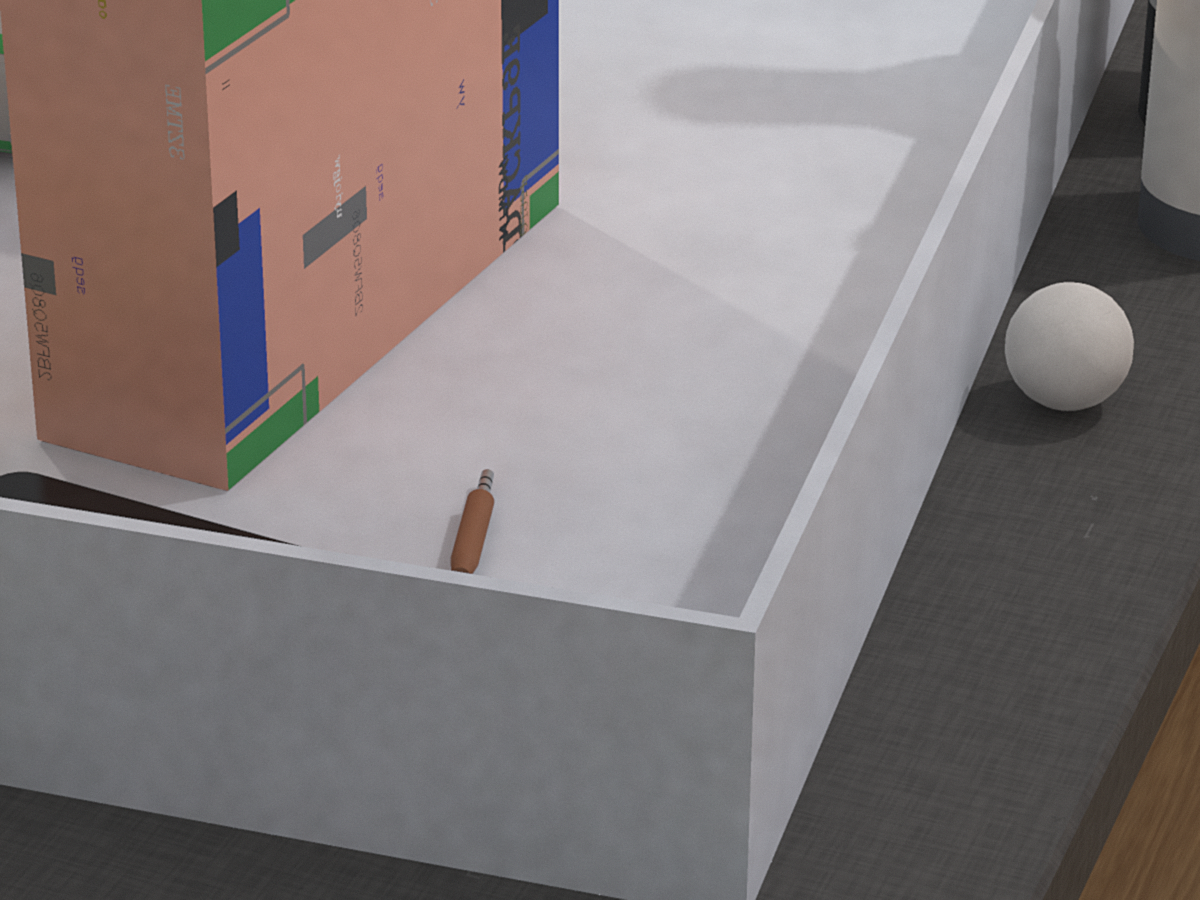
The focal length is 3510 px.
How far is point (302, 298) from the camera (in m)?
0.93
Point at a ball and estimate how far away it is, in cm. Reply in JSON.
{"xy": [1069, 346], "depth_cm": 94.2}
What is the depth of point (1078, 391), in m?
0.95
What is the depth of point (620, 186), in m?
1.08
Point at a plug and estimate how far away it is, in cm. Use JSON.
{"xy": [473, 526], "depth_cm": 89.0}
